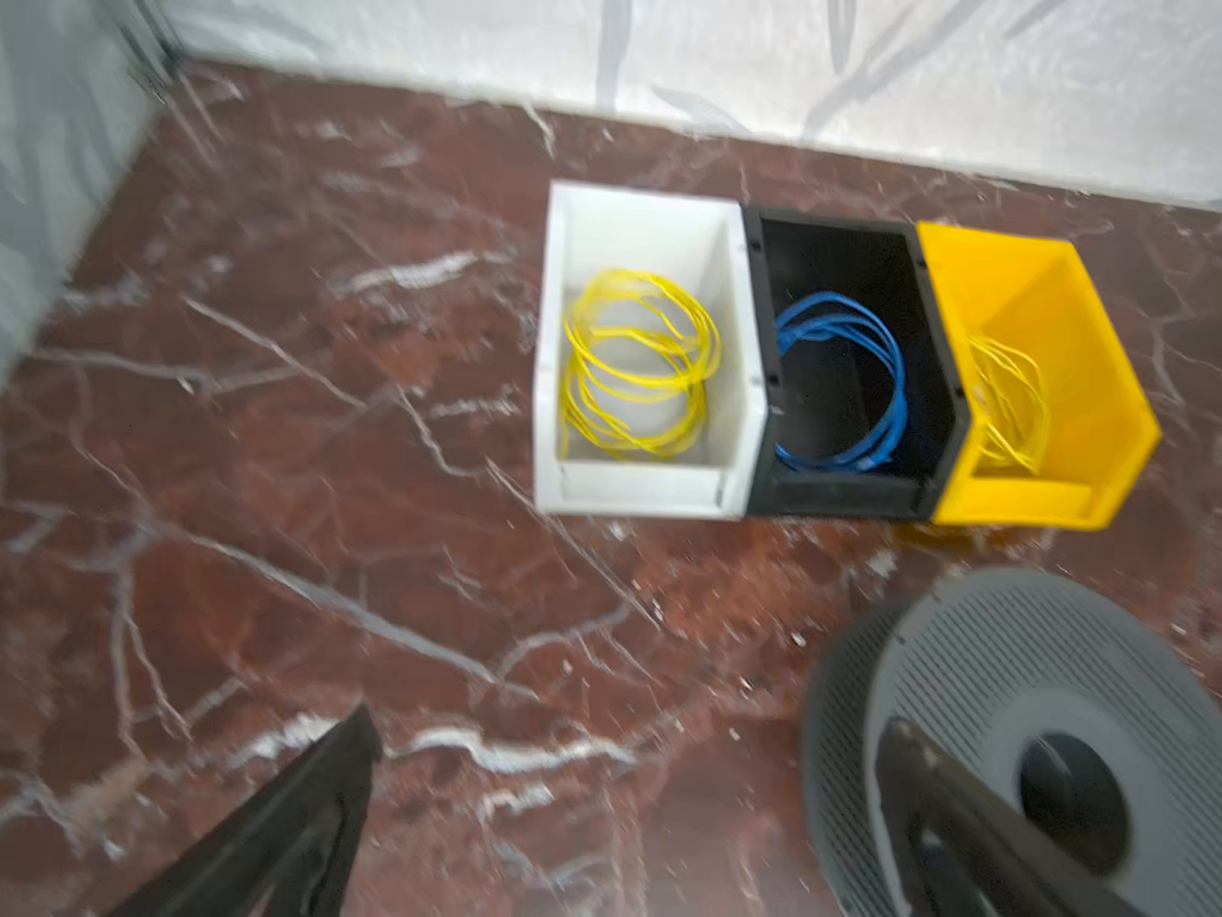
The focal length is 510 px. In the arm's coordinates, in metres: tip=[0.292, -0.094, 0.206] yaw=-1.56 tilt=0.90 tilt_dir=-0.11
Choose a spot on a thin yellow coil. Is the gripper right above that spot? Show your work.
Thin yellow coil: pixel (592, 377)
Going straight down, the gripper lands at: (562, 724)
Offset right in the image: about 0.010 m
Offset up in the image: about 0.186 m
Image right, in the arm's axes = (cos(yaw), sin(yaw)) = (cos(-1.56), sin(-1.56)) = (0.011, -1.000)
Image up, in the arm's axes = (-sin(yaw), cos(yaw)) = (1.000, 0.011)
Move = offset right * image right + offset up * image up = 0.010 * (0.011, -1.000) + 0.186 * (1.000, 0.011) = (0.186, -0.008) m
New position = tip + move = (0.292, -0.094) + (0.186, -0.008) = (0.478, -0.102) m
Length of the move = sqrt(0.186^2 + (-0.008)^2) = 0.186 m
Lined up (within 0.02 m)? 0.186 >= 0.02, so no
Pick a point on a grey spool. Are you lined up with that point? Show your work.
Grey spool: pixel (1019, 666)
Going straight down, the gripper lands at: (562, 724)
Offset right in the image: about 0.218 m
Offset up in the image: about 0.023 m
Image right, in the arm's axes = (cos(yaw), sin(yaw)) = (cos(-1.56), sin(-1.56)) = (0.011, -1.000)
Image up, in the arm's axes = (-sin(yaw), cos(yaw)) = (1.000, 0.011)
Move = offset right * image right + offset up * image up = 0.218 * (0.011, -1.000) + 0.023 * (1.000, 0.011) = (0.025, -0.218) m
New position = tip + move = (0.292, -0.094) + (0.025, -0.218) = (0.317, -0.312) m
Length of the move = sqrt(0.025^2 + (-0.218)^2) = 0.219 m
Lined up (within 0.02 m)? 0.219 >= 0.02, so no
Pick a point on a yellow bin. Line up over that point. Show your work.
Yellow bin: pixel (1015, 291)
Going straight down, the gripper lands at: (562, 724)
Offset right in the image: about 0.308 m
Offset up in the image: about 0.258 m
Image right, in the arm's axes = (cos(yaw), sin(yaw)) = (cos(-1.56), sin(-1.56)) = (0.011, -1.000)
Image up, in the arm's axes = (-sin(yaw), cos(yaw)) = (1.000, 0.011)
Move = offset right * image right + offset up * image up = 0.308 * (0.011, -1.000) + 0.258 * (1.000, 0.011) = (0.261, -0.305) m
New position = tip + move = (0.292, -0.094) + (0.261, -0.305) = (0.553, -0.399) m
Length of the move = sqrt(0.261^2 + (-0.305)^2) = 0.401 m
Lined up before the move (within 0.02 m)? 0.401 >= 0.02, so no
